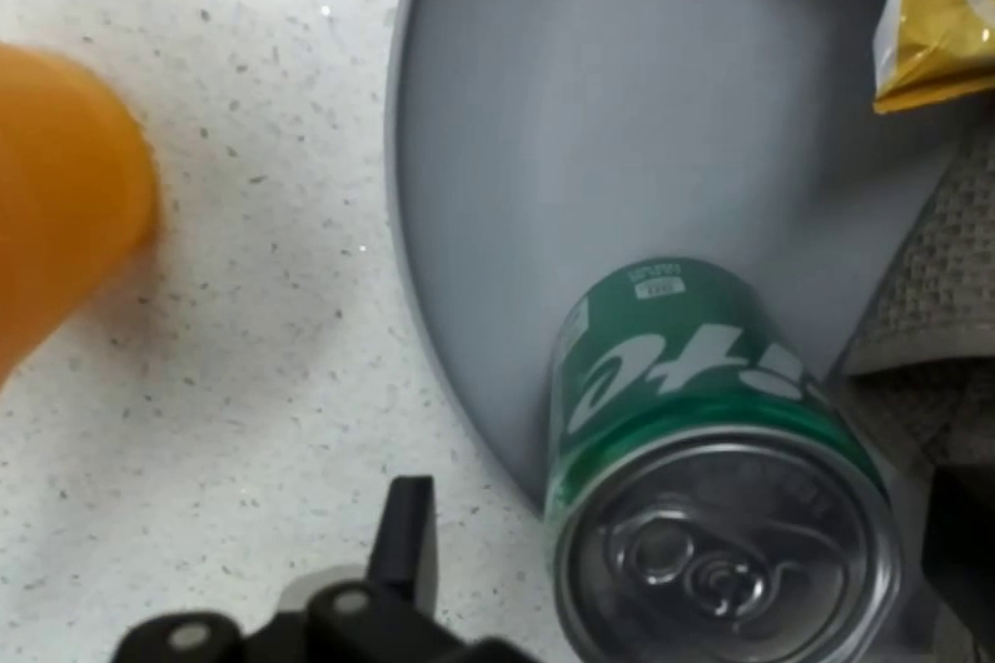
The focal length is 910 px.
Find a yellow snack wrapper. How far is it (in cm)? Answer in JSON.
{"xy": [988, 24], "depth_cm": 16.4}
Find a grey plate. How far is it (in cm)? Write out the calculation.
Location: (632, 121)
Opposite edges: (398, 234), (904, 234)
Apparent size = 904 − 398 = 506 px
Real size ≈ 12.4 cm
Depth = focal length × real size / apparent size = 910 × 12.4 / 506 = 22.3 cm
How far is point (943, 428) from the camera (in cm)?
23.8
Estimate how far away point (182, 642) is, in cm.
10.5
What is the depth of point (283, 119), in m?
0.22
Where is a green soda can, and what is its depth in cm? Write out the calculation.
Location: (721, 528)
Opposite edges: (547, 489), (876, 471)
Apparent size = √((876 − 547)² + (489 − 471)²) = 329 px
Real size ≈ 5.2 cm
Depth = focal length × real size / apparent size = 910 × 5.2 / 329 = 14.4 cm
